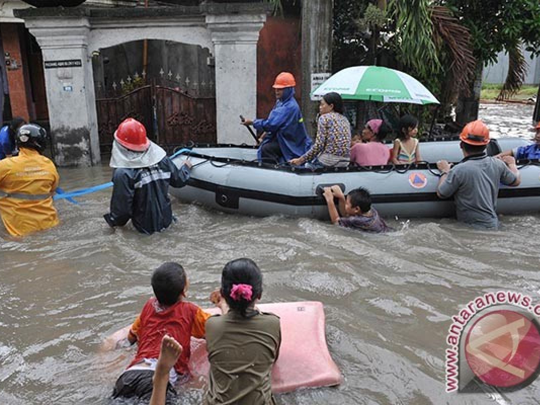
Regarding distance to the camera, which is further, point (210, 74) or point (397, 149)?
point (210, 74)

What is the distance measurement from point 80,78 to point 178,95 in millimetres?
1613

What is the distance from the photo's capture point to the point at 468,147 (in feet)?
16.9

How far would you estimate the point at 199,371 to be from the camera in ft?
9.37

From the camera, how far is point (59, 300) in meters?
3.86

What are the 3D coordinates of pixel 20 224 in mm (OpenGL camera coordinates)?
(-2319, -204, -4697)

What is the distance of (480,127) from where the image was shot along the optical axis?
16.4ft

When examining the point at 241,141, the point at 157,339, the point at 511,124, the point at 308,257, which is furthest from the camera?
the point at 511,124

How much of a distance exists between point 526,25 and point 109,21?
6997 millimetres

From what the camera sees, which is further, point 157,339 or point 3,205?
point 3,205

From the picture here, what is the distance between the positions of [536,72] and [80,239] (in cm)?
2595

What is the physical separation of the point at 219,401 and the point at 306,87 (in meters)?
5.69

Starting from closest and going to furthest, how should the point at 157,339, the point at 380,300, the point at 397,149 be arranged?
the point at 157,339 < the point at 380,300 < the point at 397,149

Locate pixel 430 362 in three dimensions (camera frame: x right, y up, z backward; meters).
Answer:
(0.96, -0.95, -3.06)

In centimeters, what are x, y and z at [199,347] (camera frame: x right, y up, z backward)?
(-42, -86, -303)

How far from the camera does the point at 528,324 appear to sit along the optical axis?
3.05 metres

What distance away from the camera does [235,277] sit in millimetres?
2388

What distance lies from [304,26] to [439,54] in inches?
110

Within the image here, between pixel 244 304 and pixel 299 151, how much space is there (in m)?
4.19

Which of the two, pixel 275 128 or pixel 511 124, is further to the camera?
pixel 511 124

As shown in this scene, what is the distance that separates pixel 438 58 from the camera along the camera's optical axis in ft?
28.1

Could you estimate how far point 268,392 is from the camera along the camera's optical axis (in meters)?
2.38

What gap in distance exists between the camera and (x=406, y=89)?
5957 mm
